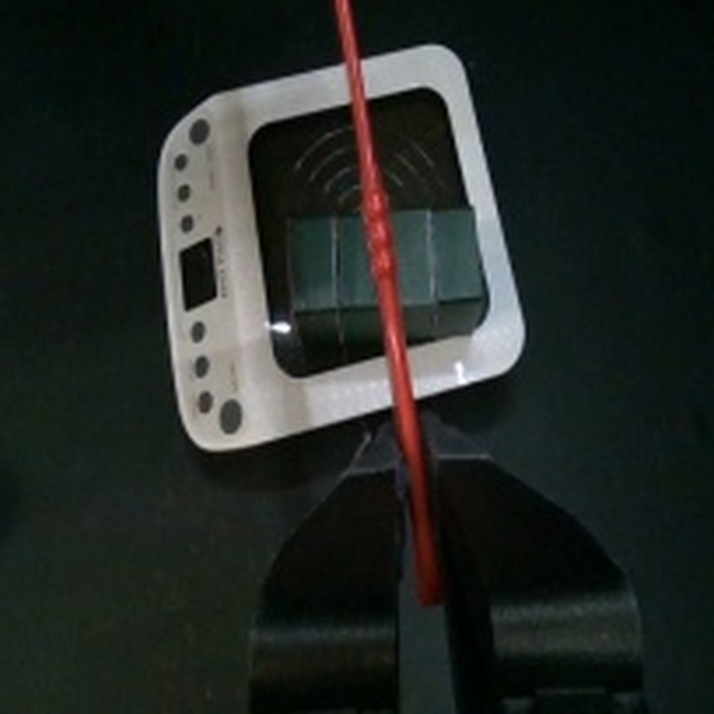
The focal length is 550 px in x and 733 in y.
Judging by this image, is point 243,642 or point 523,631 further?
point 243,642

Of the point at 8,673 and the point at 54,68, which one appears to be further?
the point at 54,68

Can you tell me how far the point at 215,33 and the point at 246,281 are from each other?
0.513 feet

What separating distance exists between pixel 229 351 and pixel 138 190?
0.378 feet

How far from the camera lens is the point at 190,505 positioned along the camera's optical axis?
0.287 meters

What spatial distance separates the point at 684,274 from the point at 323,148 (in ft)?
0.716

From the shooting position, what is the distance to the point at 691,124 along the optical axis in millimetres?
342

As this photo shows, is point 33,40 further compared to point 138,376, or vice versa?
point 33,40

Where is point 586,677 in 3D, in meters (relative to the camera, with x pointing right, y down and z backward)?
(0.030, 0.031, -0.069)

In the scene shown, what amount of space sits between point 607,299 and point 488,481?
24.6 centimetres

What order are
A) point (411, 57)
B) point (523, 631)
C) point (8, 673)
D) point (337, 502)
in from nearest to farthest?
point (523, 631), point (337, 502), point (8, 673), point (411, 57)

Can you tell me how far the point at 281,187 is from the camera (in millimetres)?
298

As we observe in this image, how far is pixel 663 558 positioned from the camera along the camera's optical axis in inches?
10.78

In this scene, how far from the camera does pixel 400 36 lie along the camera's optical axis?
1.181 ft

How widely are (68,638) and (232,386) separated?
0.121m

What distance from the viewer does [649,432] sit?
0.292m

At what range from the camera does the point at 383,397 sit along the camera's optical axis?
27.0 centimetres

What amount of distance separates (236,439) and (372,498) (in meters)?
0.178

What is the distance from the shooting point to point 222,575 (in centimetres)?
27.7

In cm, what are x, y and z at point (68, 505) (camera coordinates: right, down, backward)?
(-14.8, 5.8, -28.8)

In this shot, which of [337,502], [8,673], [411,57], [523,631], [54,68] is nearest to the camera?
[523,631]

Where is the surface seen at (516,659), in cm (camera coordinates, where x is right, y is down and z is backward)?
(2.1, 2.9, -6.9)

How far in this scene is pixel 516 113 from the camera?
34.6 centimetres
